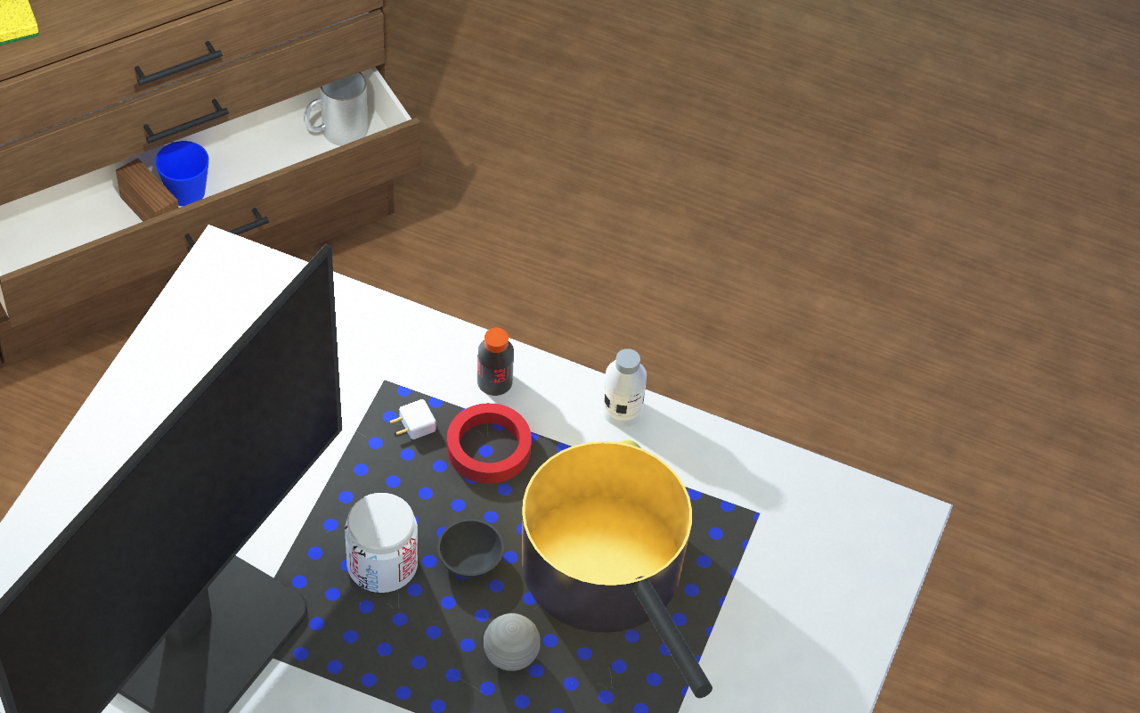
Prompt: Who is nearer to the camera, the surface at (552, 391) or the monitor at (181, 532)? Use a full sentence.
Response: Depth-wise, of the surface at (552, 391) and the monitor at (181, 532), the nearer is the monitor at (181, 532).

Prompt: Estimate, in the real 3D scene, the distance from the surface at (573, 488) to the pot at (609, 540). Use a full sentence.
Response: The surface at (573, 488) and the pot at (609, 540) are 0.08 m apart.

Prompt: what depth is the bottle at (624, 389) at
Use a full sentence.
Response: From the lens, the bottle at (624, 389) is about 2.80 m away.

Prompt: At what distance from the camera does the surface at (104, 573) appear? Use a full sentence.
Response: Relative to the camera, the surface at (104, 573) sits at a depth of 2.32 m.

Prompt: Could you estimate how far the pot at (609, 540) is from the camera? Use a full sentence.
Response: In camera coordinates, the pot at (609, 540) has a depth of 2.75 m.

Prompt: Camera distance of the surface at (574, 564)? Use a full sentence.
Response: Along the camera's viewing axis, the surface at (574, 564) is 2.73 m out.

